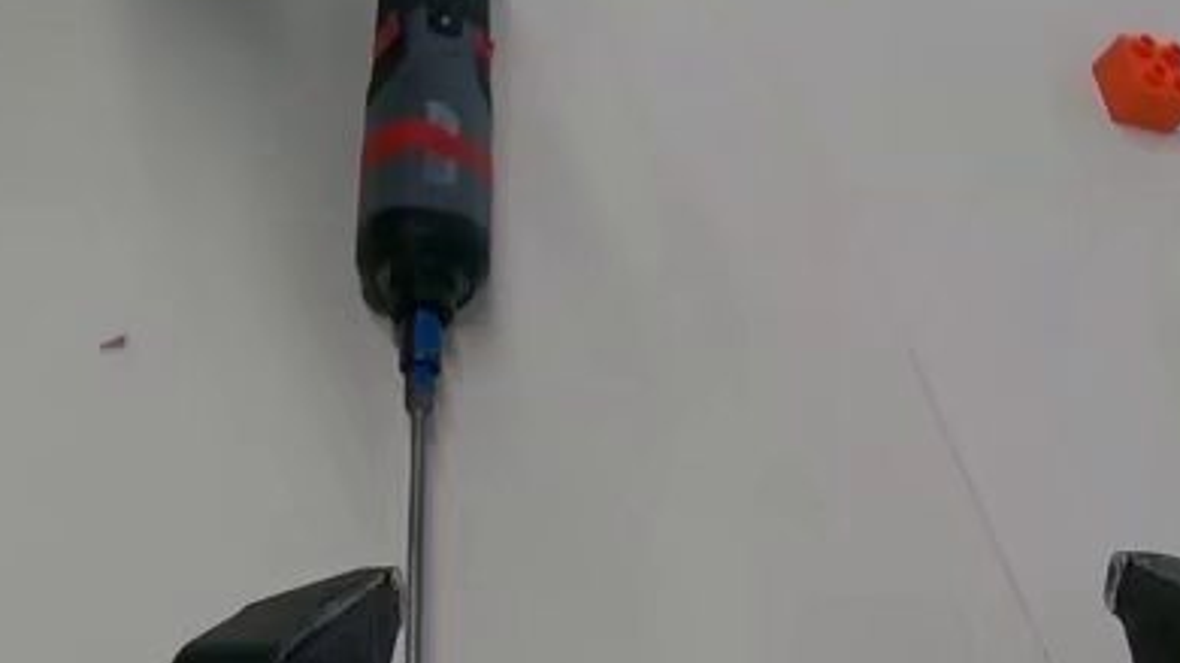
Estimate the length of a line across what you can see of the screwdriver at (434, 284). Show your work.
Physical span ≈ 3.1 cm
Opposite edges: (361, 284), (485, 284)
Span in the image = 485 - 361 = 124 px
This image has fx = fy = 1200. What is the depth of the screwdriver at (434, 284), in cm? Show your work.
Depth = focal length * physical span / span in the image = 1200 * 3.1 / 124 = 30.0 cm
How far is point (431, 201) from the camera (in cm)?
28.7
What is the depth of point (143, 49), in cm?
31.5
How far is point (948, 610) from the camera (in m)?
0.33
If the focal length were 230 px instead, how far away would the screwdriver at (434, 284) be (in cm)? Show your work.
Depth = focal length * physical span / span in the image = 230 * 3.1 / 124 = 5.8 cm
